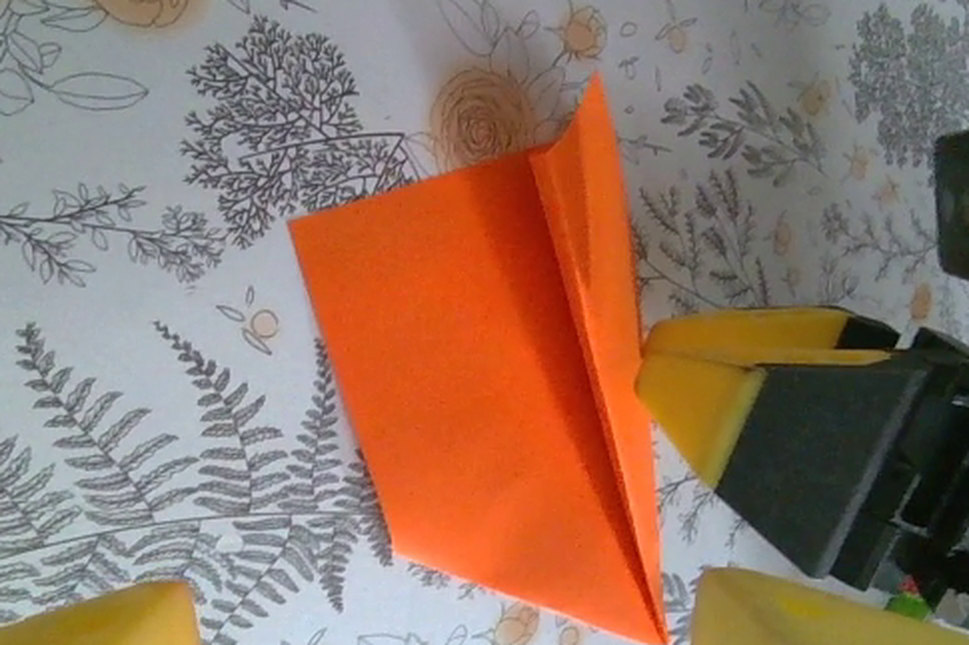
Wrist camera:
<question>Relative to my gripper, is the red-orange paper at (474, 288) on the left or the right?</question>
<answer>The answer is right.</answer>
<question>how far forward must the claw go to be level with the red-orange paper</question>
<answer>15.1 cm more.</answer>
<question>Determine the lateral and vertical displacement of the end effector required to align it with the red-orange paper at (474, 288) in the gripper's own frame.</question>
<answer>It's 1.1 cm right and 2.1 cm down.</answer>
